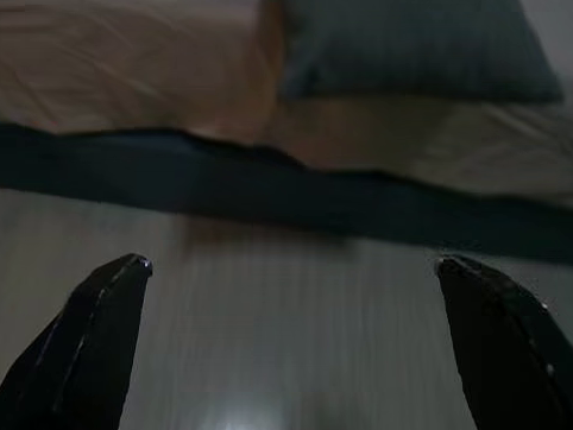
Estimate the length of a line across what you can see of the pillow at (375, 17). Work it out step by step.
Physical size: about 22.3 cm
Edge pixels: (288, 17), (526, 19)
Apparent size = sqrt((526 - 288)^2 + (19 - 17)^2) = 238 px
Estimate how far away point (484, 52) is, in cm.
42.2
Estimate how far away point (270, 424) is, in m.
0.73
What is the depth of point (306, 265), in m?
0.86
